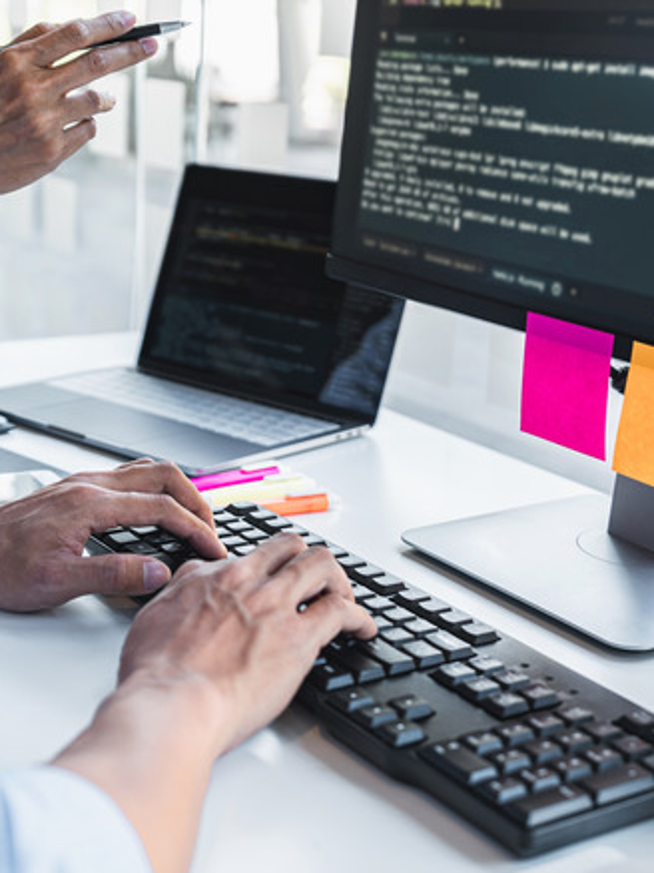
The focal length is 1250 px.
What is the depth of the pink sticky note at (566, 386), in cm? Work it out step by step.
Endpoints: (570, 323), (563, 447)
Physical size ≈ 8.8 cm
Size in pixels = √((570 - 563)² + (447 - 323)²) = 124 px
Depth = focal length · physical size / size in pixels = 1250 · 8.8 / 124 = 88.7 cm
